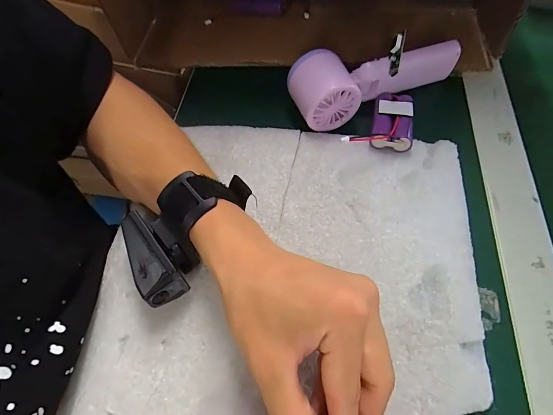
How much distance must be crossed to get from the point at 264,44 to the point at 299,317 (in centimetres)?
42.1

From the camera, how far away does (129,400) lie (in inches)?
8.16

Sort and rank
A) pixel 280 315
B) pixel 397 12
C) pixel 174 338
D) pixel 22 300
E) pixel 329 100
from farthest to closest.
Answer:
1. pixel 397 12
2. pixel 329 100
3. pixel 174 338
4. pixel 22 300
5. pixel 280 315

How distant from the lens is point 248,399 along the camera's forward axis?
20.8 centimetres

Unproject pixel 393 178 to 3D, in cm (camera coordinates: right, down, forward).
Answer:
(10.0, -2.5, 27.9)

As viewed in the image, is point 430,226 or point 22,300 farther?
point 430,226

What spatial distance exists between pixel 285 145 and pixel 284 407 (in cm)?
21.4

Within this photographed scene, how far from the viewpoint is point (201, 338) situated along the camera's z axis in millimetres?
226

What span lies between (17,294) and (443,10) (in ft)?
1.677

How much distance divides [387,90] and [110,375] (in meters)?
0.327

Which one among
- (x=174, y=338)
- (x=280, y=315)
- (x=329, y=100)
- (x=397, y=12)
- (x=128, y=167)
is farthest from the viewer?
(x=397, y=12)

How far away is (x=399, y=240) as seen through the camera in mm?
251

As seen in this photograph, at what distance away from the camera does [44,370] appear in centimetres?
18.9

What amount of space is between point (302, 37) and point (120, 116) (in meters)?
0.280

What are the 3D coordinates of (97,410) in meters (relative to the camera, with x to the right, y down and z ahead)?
(-0.112, 0.127, 0.204)

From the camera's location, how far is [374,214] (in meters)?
0.264

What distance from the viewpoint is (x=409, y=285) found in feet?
0.776

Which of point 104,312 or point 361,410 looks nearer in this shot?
point 361,410

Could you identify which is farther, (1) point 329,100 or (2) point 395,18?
(2) point 395,18

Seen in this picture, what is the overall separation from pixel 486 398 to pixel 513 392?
0.026 meters

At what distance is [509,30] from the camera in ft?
1.082

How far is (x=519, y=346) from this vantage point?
22.1 cm

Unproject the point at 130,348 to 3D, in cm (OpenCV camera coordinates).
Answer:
(-10.0, 9.6, 22.2)
